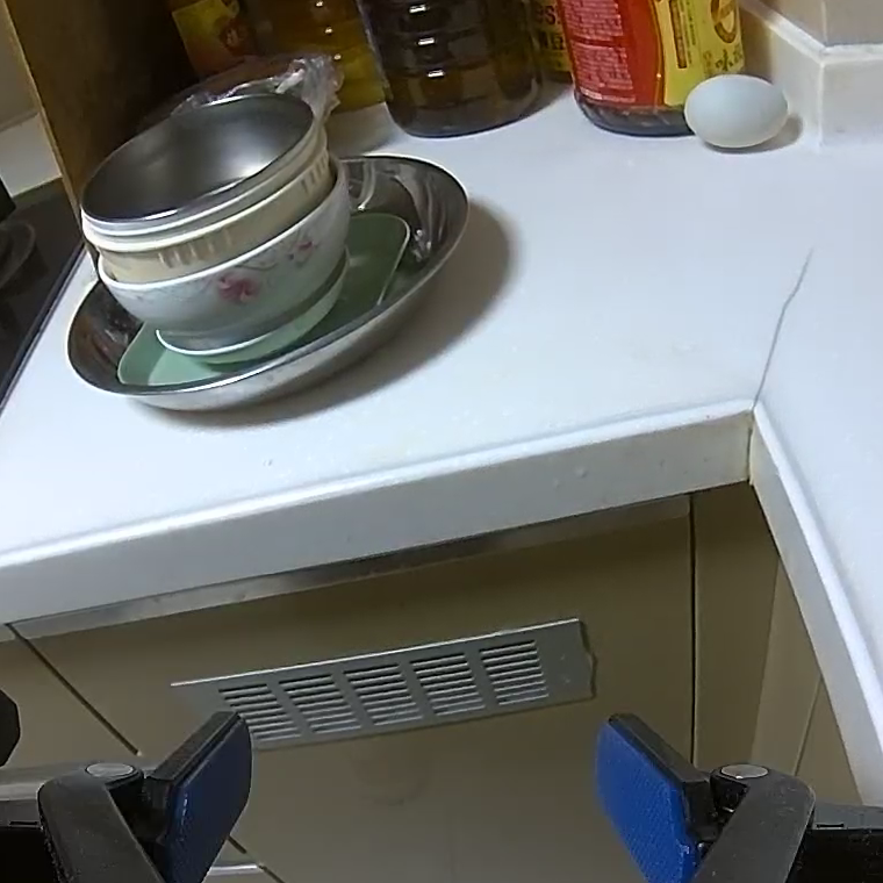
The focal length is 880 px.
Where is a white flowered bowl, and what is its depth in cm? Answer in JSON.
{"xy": [228, 303], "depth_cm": 35.6}
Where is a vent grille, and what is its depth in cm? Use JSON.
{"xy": [538, 665], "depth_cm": 46.4}
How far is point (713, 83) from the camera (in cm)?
43.1
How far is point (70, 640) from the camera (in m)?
0.442
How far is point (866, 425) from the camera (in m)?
0.289
